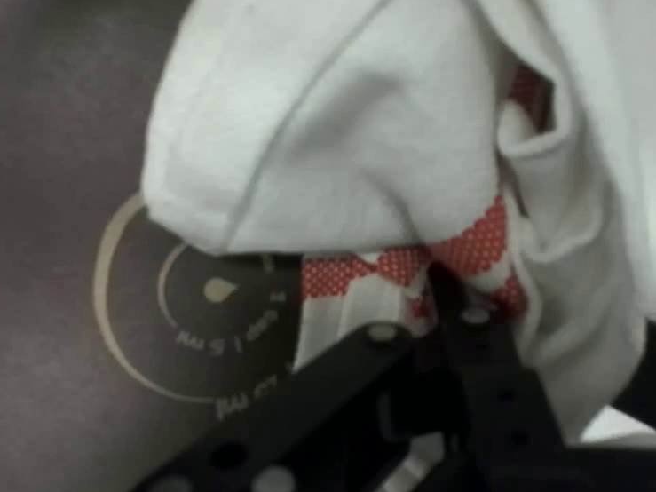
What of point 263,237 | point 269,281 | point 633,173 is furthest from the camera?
point 269,281

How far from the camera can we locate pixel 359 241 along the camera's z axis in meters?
0.140

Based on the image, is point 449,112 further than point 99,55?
No

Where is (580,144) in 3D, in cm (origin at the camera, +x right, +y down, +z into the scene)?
(4.8, -1.9, 11.8)

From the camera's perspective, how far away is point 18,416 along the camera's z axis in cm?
16.4

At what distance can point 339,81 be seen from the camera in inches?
4.78

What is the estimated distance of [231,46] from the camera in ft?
0.417

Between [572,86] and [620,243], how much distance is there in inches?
1.22

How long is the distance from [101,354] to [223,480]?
0.085 meters

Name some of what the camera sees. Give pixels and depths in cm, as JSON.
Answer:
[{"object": "white towel", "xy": [367, 174], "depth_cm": 13.4}]

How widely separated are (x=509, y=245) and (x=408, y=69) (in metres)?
0.041

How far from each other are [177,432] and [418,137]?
9.8cm

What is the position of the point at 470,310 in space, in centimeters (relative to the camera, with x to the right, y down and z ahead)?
(2.8, 1.2, 12.5)

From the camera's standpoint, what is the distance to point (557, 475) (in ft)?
0.259

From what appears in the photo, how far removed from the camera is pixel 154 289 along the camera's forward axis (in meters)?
0.166

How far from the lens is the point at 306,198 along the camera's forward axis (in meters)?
0.136

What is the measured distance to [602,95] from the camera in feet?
0.366
